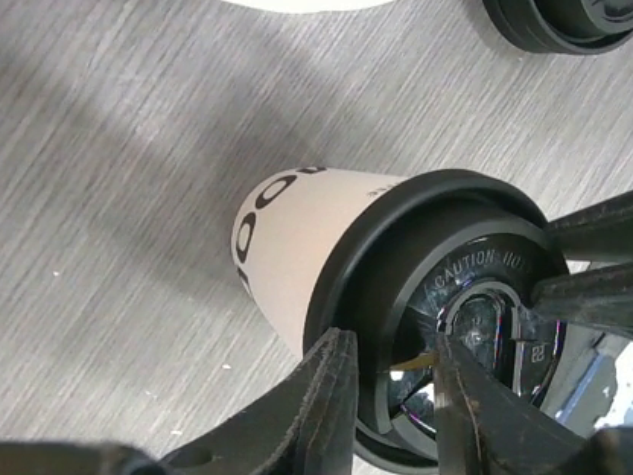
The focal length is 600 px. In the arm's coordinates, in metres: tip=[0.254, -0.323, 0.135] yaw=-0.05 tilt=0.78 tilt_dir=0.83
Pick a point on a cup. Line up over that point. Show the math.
Cup: pixel (396, 261)
Spot straight below the gripper: (392, 341)
Gap right in the image ≈ 0.005 m
Gap up in the image ≈ 0.019 m
Image right, in the arm's axes = (cos(yaw), sin(yaw)) = (cos(-0.05), sin(-0.05)) = (0.999, -0.050)
Image up, in the arm's axes = (-sin(yaw), cos(yaw)) = (0.050, 0.999)
Move = gap right × image right + gap up × image up = 0.005 × (0.999, -0.050) + 0.019 × (0.050, 0.999) = (0.006, 0.019) m
Target = tip + move = (0.254, -0.323) + (0.006, 0.019) = (0.260, -0.304) m
Length of the move = √(0.006² + 0.019²) = 0.01992 m
Lined up to begin with (within 0.02 m)? 0.01992 < 0.02, so yes
